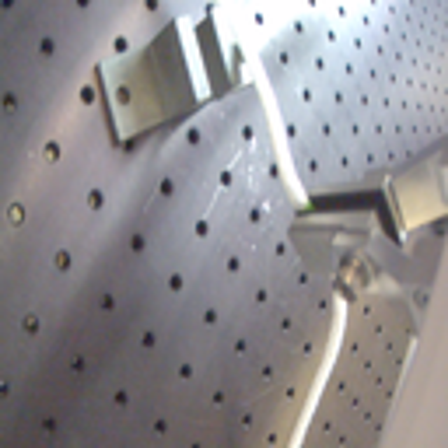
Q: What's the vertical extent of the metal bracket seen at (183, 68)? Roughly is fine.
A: 3 cm
